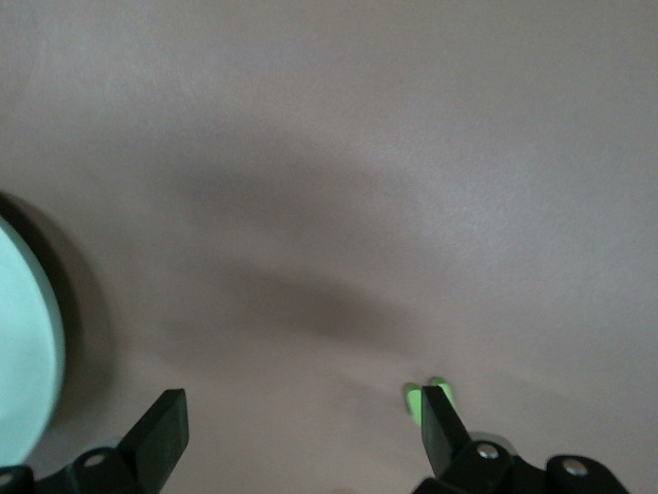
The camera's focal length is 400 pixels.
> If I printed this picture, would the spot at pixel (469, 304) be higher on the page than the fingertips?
Yes.
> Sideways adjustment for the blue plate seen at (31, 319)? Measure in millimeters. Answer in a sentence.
I need to move sideways to line up with the blue plate, and the move is 166 millimetres to the left.
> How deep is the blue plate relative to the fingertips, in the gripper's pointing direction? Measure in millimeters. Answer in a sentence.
Along the tool axis, the blue plate sits beyond the tool tip by 72 millimetres.
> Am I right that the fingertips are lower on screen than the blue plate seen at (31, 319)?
Yes.
